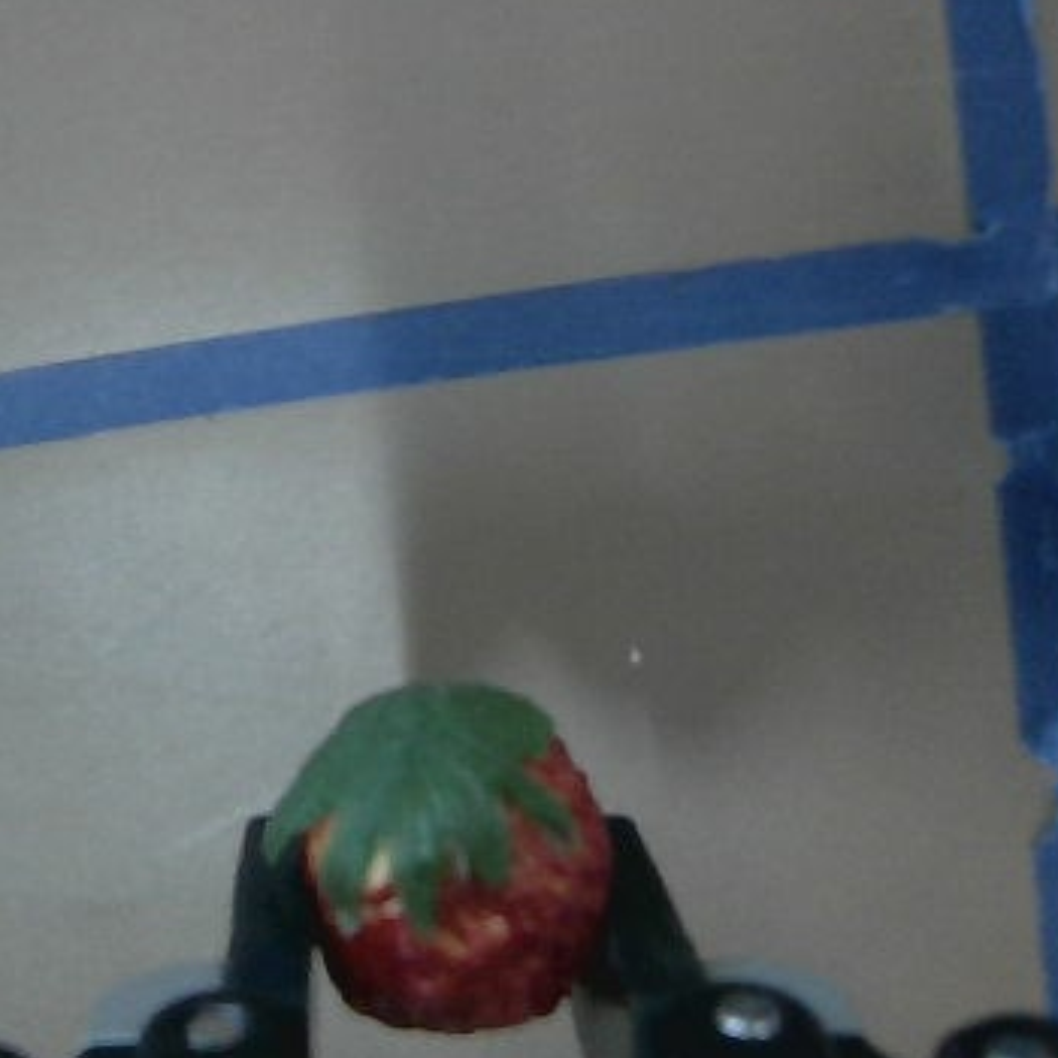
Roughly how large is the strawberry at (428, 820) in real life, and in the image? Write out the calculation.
Real size ≈ 3.4 cm
Edge pixels: (364, 702), (533, 1016)
Size in the image = √((533 - 364)² + (1016 - 702)²) = 357 px
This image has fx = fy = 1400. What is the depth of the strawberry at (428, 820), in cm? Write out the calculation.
Depth = focal length × real size / size in the image = 1400 × 3.4 / 357 = 13.3 cm
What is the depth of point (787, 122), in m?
0.167
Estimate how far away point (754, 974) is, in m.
0.184
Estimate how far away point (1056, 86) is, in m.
0.161
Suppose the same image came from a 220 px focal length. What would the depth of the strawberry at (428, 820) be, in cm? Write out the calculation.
Depth = focal length × real size / size in the image = 220 × 3.4 / 357 = 2.1 cm
